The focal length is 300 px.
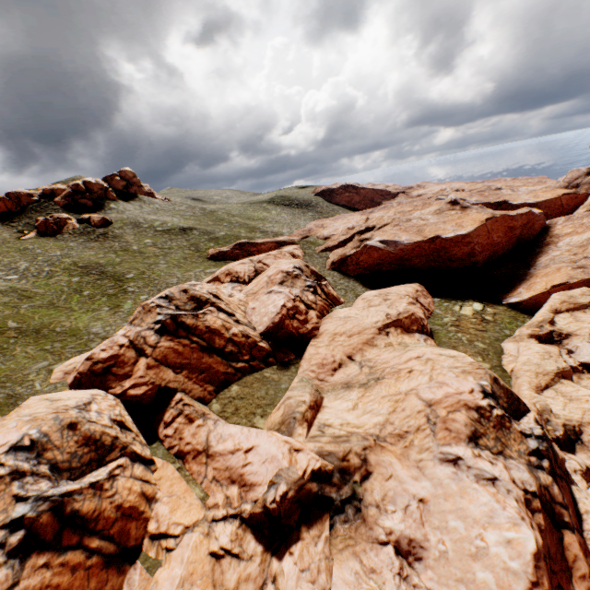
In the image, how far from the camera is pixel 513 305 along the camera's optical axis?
4131 cm

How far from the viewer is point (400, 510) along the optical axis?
666 inches

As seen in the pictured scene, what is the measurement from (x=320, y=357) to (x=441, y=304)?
74.0 feet

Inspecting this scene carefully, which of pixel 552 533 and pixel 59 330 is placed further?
pixel 59 330

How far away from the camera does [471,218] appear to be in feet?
165

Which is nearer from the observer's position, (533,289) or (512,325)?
(512,325)

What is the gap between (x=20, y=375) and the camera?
1055 inches

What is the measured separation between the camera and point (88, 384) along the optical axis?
925 inches

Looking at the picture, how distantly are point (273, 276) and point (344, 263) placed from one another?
16.7 meters

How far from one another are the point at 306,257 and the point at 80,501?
46.4 metres

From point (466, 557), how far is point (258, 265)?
4054 cm

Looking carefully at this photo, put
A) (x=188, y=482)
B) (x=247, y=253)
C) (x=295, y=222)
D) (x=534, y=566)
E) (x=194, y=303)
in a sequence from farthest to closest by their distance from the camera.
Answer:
(x=295, y=222), (x=247, y=253), (x=194, y=303), (x=188, y=482), (x=534, y=566)

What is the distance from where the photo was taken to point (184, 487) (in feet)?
64.8

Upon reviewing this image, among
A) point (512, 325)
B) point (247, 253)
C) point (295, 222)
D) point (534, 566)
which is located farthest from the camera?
point (295, 222)

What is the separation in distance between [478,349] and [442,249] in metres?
20.5

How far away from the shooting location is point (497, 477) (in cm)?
1599

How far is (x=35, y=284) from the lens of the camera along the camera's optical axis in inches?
1607

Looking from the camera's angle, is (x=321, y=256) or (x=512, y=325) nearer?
(x=512, y=325)

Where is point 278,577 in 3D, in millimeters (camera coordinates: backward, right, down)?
(-15352, -840, 14704)

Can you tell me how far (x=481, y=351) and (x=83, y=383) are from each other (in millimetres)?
39011

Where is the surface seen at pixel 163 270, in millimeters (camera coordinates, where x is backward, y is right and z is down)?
(-47062, -20958, -3897)

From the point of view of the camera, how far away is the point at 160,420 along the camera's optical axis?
23375mm

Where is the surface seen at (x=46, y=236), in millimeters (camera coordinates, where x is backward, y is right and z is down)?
(-54844, -46189, -10883)
